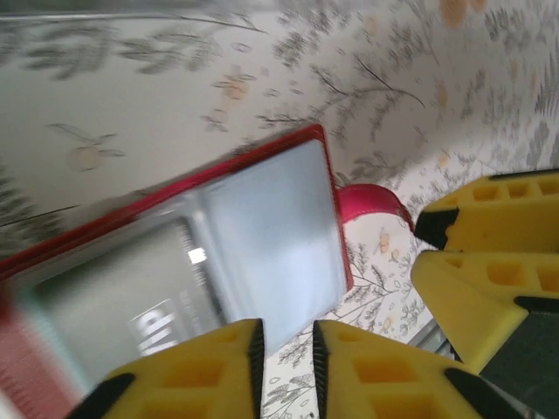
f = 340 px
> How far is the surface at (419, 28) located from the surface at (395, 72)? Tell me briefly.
It comes to 0.038 meters.
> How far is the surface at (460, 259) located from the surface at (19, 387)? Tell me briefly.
It comes to 0.151 meters.
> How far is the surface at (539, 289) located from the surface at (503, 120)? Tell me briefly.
It comes to 0.292 meters.
